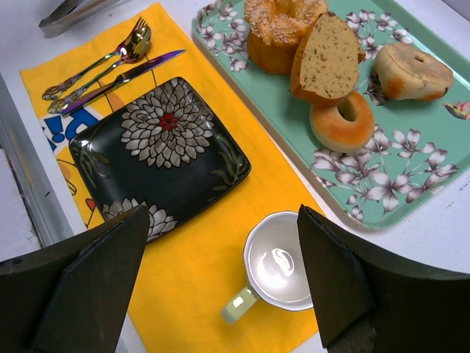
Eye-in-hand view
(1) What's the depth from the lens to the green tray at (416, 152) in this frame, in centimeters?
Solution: 39.4 cm.
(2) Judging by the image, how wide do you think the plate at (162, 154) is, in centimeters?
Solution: 19.5 cm.
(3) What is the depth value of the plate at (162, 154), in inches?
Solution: 15.7 in.
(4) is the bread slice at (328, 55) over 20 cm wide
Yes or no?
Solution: No.
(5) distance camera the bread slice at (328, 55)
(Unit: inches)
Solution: 14.1 in.
